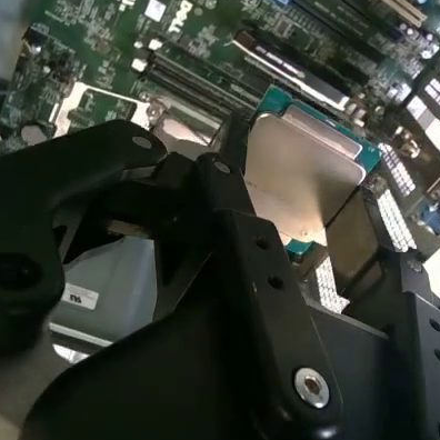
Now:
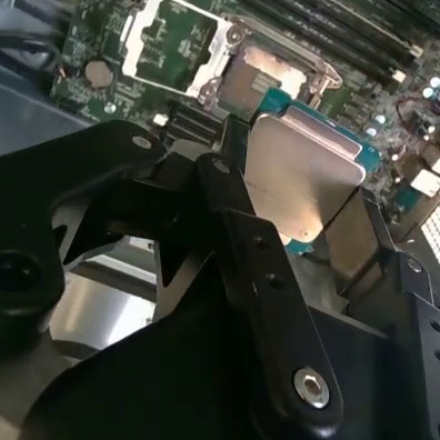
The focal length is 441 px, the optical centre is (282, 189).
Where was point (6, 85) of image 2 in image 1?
out of view
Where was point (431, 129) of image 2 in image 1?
hidden
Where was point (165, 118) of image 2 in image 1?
hidden
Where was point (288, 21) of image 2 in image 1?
[200, 102]
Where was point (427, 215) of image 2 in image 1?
[320, 260]
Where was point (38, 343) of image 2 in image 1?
on the gripper
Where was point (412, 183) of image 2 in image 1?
hidden
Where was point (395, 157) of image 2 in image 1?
hidden
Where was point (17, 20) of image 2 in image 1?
out of view
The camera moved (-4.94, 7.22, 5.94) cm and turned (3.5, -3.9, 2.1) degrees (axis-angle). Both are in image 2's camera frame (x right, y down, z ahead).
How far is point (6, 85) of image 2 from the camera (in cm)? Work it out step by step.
Same point in image 1: out of view, so can't triangulate
Depth by eye ≈ 33.3 cm
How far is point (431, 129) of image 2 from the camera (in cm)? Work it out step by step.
Same point in image 1: hidden, so can't triangulate
Depth by eye ≈ 34.8 cm
